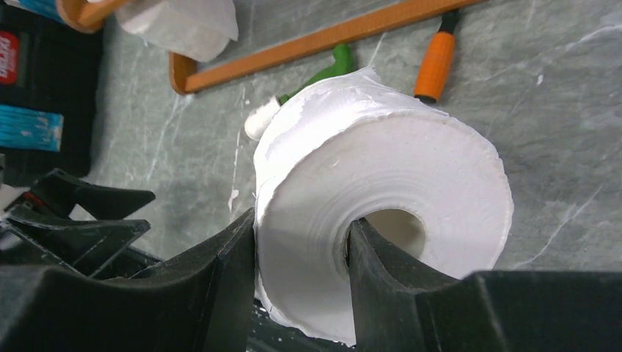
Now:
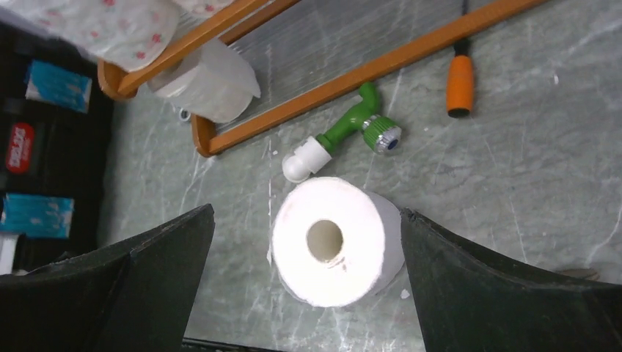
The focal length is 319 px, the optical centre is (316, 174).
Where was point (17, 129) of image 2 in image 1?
[1, 38]
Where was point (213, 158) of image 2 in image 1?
[191, 96]
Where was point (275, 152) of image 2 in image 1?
[247, 102]
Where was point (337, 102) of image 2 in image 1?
[313, 59]
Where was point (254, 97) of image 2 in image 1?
[230, 40]
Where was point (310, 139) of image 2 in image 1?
[272, 100]
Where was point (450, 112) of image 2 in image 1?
[417, 96]
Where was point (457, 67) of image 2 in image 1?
[435, 46]
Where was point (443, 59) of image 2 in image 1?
[429, 29]
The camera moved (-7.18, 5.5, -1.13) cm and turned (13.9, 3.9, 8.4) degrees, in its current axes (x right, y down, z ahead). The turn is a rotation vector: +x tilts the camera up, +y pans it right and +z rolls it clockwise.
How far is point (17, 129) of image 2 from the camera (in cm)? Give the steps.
Match in image 1: (1, 38)
Lens distortion: small
Without the rotation = (1, 38) rotated by (-13.9, -3.9, -8.4) degrees = (-37, 164)
Shift in x = -37 - 17 = -54 px
Pixels from centre = -37 - 316 = -353 px
Depth = (focal length * move right - pixels from centre * move ahead) / shift = (319 * (-7.18) - (-353) * (-1.13)) / (-54) = (-2290.42 - 398.89) / (-54) = -2689.31 / (-54) = 49.8 cm
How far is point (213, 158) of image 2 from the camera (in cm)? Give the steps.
Match in image 1: (191, 96)
Lens distortion: small
Without the rotation = (191, 96) rotated by (-13.9, -3.9, -8.4) degrees = (164, 194)
Shift in x = 164 - 213 = -49 px
Pixels from centre = 164 - 316 = -152 px
Depth = (focal length * move right - pixels from centre * move ahead) / shift = (319 * (-7.18) - (-152) * (-1.13)) / (-49) = (-2290.42 - 171.76) / (-49) = -2462.18 / (-49) = 50.2 cm
